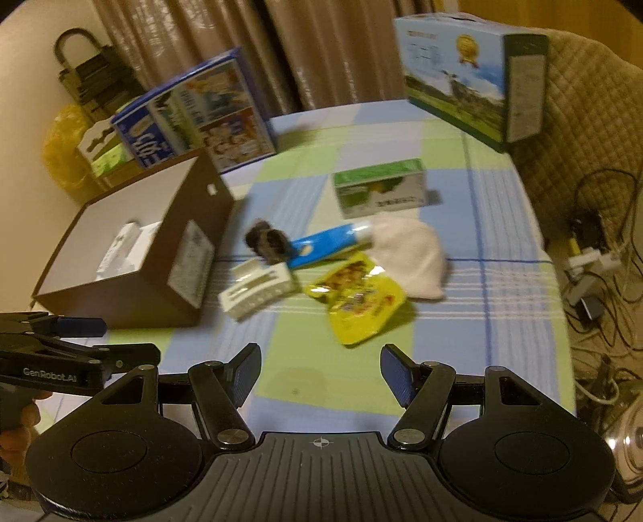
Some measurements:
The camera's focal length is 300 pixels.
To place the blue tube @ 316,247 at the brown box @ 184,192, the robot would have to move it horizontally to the left in the image.
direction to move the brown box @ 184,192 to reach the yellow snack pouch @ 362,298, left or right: right
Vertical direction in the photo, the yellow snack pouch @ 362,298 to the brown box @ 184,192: up.
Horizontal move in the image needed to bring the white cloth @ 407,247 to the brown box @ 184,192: left.
